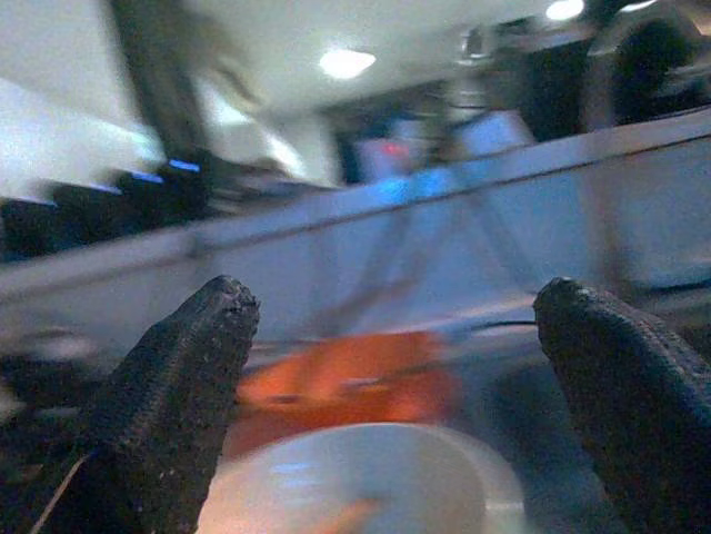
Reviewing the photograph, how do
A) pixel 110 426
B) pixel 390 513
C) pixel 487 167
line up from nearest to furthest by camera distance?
pixel 110 426
pixel 390 513
pixel 487 167

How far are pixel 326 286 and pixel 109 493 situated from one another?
1.712 feet

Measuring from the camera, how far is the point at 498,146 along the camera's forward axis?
52.6cm

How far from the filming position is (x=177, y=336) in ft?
0.241

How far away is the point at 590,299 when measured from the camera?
82 millimetres

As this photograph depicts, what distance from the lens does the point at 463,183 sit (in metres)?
0.551

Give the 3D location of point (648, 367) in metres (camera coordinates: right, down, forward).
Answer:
(0.043, 0.014, 0.066)

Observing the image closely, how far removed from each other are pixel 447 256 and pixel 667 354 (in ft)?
1.672

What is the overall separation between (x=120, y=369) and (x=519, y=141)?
1.744ft

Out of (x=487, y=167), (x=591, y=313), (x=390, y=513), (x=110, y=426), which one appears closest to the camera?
(x=110, y=426)

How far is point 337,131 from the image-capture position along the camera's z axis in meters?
0.625

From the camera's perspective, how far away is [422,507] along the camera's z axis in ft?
0.727

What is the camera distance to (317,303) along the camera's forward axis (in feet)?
1.905

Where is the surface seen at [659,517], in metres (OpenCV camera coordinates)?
(0.042, 0.035, 0.063)

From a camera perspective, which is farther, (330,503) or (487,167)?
(487,167)

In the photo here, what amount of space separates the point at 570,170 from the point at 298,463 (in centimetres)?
48.2

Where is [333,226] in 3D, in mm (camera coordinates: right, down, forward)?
(-30, -54, 569)

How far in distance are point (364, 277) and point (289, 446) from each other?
325mm

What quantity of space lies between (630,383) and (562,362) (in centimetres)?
2.1

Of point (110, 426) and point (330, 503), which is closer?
point (110, 426)

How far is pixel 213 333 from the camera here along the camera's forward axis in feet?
0.262

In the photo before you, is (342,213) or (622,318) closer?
(622,318)

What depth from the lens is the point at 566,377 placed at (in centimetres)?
8.9
